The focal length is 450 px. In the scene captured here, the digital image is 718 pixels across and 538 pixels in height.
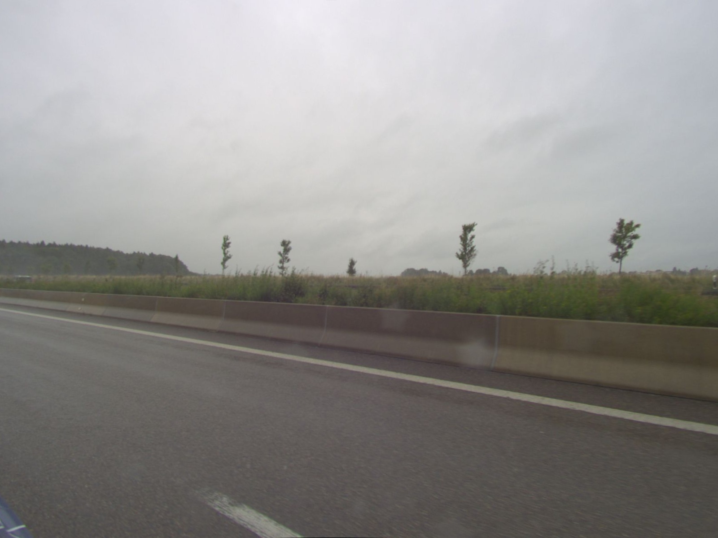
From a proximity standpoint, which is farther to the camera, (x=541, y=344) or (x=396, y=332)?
(x=396, y=332)

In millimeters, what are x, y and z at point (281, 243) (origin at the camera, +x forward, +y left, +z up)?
(46199, 8126, 2577)

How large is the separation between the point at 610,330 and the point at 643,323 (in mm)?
529

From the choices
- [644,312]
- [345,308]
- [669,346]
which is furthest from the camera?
[345,308]

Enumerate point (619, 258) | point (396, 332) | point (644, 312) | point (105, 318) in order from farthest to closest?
point (619, 258), point (105, 318), point (396, 332), point (644, 312)

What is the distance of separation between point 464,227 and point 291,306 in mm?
26221

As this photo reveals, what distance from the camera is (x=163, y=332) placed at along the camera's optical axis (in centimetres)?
1144

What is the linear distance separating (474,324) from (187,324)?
316 inches

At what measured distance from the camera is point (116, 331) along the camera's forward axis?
11.9 m

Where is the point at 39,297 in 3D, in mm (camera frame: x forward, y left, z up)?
(19910, 14777, -1267)

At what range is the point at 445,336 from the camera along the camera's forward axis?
7.34 m

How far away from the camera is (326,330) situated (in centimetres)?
905

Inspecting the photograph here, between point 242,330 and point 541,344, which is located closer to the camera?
point 541,344

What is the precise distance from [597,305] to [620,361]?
0.91m

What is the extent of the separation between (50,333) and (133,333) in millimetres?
2434

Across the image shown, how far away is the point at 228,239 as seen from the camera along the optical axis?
174 ft

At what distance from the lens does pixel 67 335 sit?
10832 millimetres

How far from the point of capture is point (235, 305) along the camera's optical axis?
35.6 feet

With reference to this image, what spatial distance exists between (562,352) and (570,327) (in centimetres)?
35

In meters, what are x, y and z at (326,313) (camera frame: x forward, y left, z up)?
(9.07, 0.68, -0.87)

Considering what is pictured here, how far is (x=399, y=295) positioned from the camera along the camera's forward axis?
28.6 feet

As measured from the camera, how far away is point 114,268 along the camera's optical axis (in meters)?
70.3
